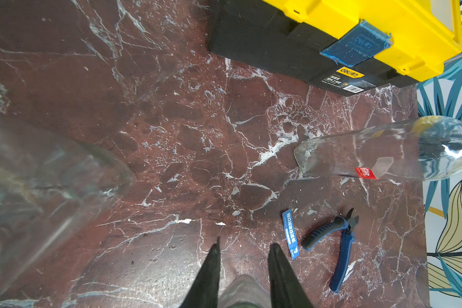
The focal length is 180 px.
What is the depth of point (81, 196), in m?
0.201
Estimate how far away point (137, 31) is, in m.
0.239
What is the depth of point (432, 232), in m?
0.548
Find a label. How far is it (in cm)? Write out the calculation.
Position in the image: (292, 241)
Edge pixels: (285, 211), (295, 257)
Size in pixels = √((295 - 285)² + (257 - 211)²) = 47 px
Physical size ≈ 8.0 cm
Distance from the camera = focal length · physical size / size in pixels = 180 · 8.0 / 47 = 30.6 cm
